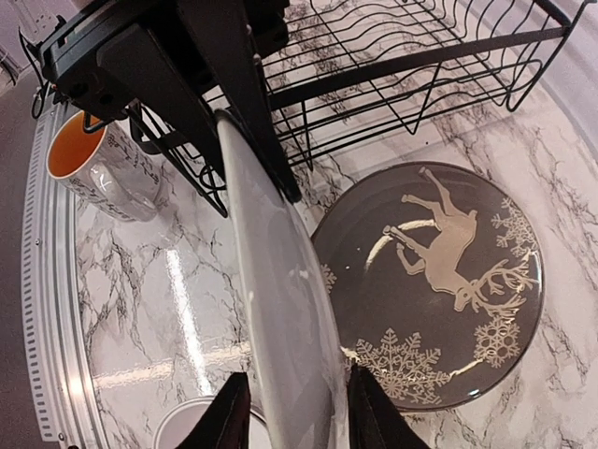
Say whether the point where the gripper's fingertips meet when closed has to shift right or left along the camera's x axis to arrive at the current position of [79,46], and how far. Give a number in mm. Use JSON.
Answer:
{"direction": "left", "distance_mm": 75}

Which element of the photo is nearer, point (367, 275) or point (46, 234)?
point (367, 275)

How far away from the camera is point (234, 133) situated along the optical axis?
0.091m

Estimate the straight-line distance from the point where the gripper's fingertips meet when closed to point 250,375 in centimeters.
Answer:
21.2

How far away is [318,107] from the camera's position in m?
0.375

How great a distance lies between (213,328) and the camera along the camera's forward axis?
0.988 ft

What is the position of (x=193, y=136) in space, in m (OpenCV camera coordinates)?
(-0.030, -0.026, 0.093)

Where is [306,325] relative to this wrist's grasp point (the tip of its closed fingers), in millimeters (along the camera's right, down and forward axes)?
(2, -24, -12)

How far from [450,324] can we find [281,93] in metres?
0.223

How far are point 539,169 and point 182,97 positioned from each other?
1.307ft

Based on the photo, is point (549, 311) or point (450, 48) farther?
point (549, 311)

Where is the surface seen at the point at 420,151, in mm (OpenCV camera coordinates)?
(145, -80, 337)

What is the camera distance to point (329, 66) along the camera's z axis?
404 mm

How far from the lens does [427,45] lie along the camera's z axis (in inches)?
15.56

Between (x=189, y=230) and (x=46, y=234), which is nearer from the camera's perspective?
(x=189, y=230)

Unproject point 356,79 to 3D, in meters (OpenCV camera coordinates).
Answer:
(0.044, -0.096, 0.200)

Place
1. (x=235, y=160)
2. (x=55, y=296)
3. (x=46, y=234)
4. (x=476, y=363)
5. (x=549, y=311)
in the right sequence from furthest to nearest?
(x=46, y=234), (x=55, y=296), (x=549, y=311), (x=476, y=363), (x=235, y=160)

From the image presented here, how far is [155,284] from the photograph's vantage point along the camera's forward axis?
32.7cm

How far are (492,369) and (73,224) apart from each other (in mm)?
509

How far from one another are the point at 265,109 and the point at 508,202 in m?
0.247

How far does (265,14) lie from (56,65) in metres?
0.090

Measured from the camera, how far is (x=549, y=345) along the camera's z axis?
9.41 inches

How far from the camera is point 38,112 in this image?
495mm

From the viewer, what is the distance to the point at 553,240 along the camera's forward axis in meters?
0.276

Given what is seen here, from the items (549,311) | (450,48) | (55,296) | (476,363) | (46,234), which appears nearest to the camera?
(450,48)

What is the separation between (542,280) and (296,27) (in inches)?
18.64

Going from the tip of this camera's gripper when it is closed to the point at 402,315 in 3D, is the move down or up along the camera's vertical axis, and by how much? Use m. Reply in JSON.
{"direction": "down", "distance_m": 0.027}
